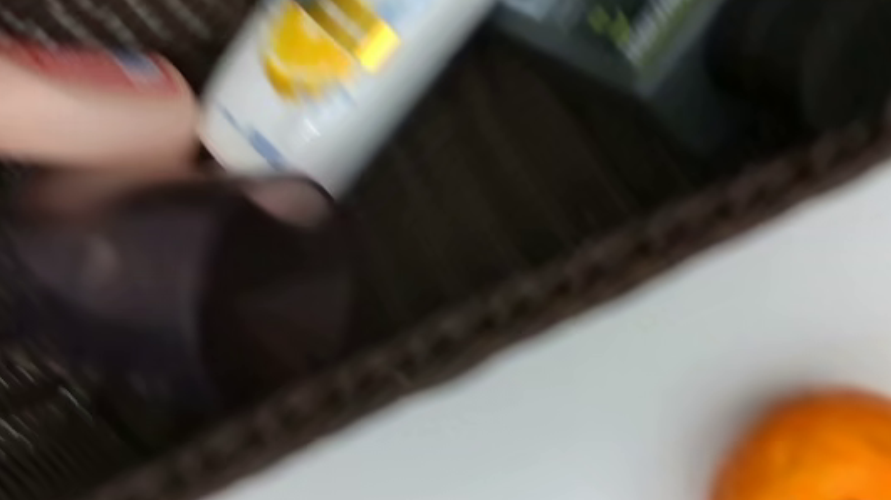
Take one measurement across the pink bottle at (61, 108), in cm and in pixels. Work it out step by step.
True size ≈ 3.6 cm
Opposite edges: (55, 165), (69, 48)
Size in the image = √((69 − 55)² + (165 − 48)²) = 118 px
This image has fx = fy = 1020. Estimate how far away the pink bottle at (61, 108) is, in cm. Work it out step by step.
Depth = focal length × true size ÷ size in the image = 1020 × 3.6 ÷ 118 = 31.1 cm
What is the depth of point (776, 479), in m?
0.279
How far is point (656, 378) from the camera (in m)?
0.328
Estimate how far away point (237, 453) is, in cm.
24.2
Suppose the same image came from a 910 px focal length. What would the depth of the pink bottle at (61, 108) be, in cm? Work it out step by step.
Depth = focal length × true size ÷ size in the image = 910 × 3.6 ÷ 118 = 27.8 cm
